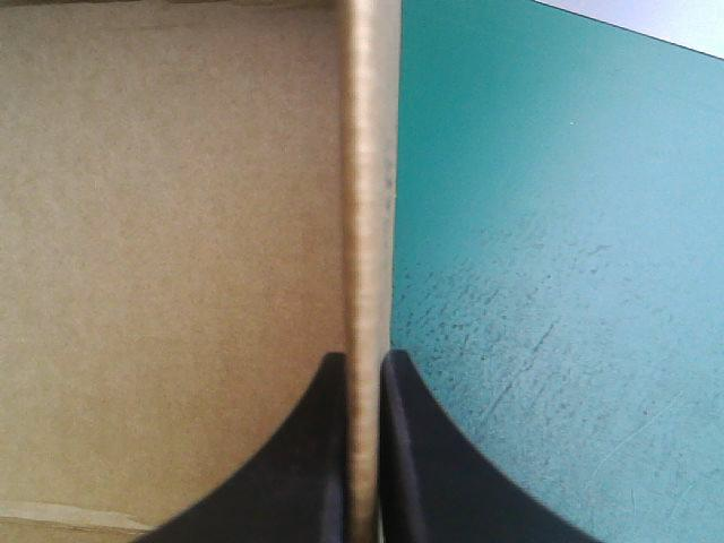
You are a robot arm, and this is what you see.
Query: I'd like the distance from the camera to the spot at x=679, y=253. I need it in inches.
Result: About 16.6 in from the camera.
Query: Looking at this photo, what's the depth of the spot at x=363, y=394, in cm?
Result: Depth: 9.6 cm.
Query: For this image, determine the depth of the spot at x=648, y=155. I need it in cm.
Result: 46.2 cm or so.
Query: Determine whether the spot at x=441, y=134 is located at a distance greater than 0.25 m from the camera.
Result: yep
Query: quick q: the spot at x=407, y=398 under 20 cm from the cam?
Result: yep
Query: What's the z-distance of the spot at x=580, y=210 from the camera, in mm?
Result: Close to 451 mm.
